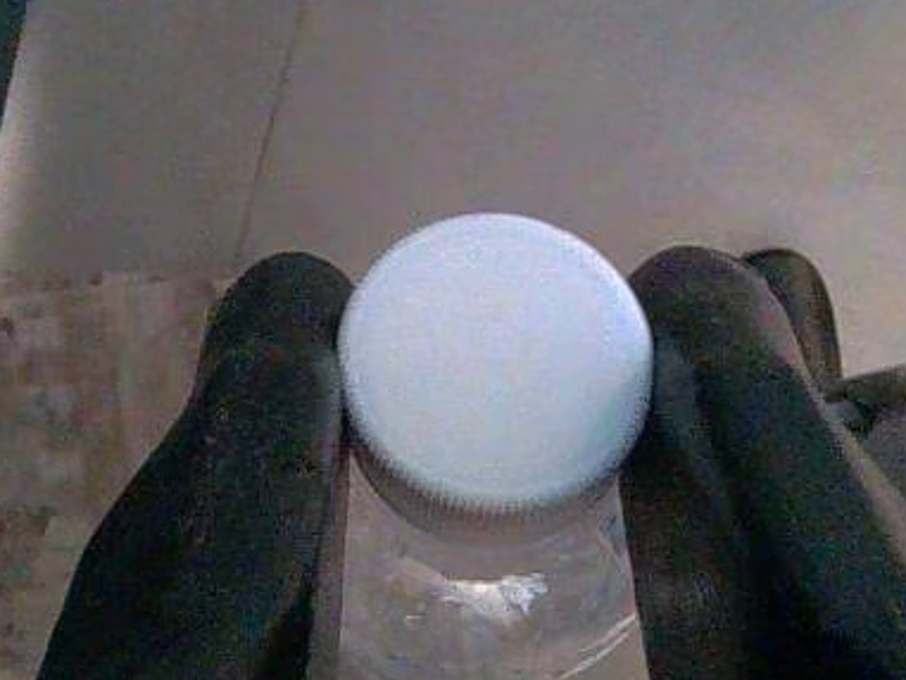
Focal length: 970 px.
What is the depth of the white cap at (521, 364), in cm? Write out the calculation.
Physical size ≈ 2.7 cm
Opposite edges: (343, 364), (650, 364)
Size in pixels = 650 - 343 = 307 px
Depth = focal length · physical size / size in pixels = 970 · 2.7 / 307 = 8.5 cm
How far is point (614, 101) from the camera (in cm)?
62.6
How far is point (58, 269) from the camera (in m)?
0.723
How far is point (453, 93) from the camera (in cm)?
64.9
